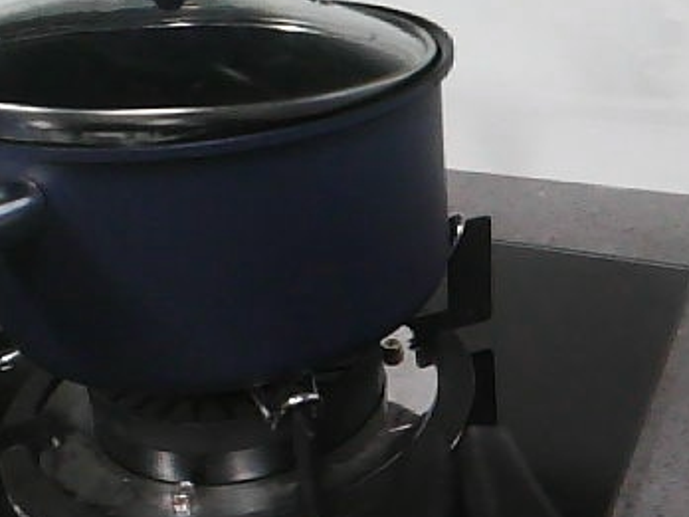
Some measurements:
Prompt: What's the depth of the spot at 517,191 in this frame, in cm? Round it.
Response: ~58 centimetres

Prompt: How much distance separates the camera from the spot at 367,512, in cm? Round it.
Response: ~32 centimetres

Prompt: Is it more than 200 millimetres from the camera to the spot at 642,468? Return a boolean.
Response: true

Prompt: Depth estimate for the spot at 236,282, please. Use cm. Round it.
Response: ~28 centimetres

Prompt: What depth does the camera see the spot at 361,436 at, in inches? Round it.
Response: ~14 inches

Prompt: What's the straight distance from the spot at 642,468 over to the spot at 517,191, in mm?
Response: ~264 millimetres

